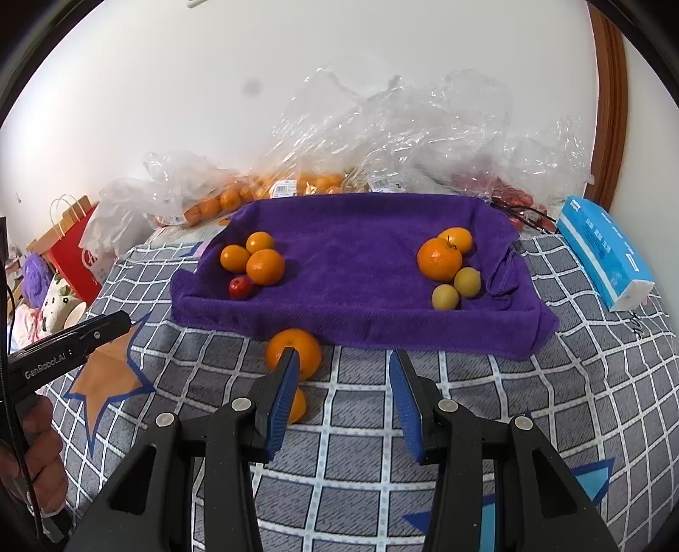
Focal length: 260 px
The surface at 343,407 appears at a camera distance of 174 mm.
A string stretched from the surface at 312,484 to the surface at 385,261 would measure 225 mm.
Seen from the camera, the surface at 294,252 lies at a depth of 311 mm.
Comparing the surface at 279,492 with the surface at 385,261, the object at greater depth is the surface at 385,261.
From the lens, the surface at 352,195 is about 339 mm away.
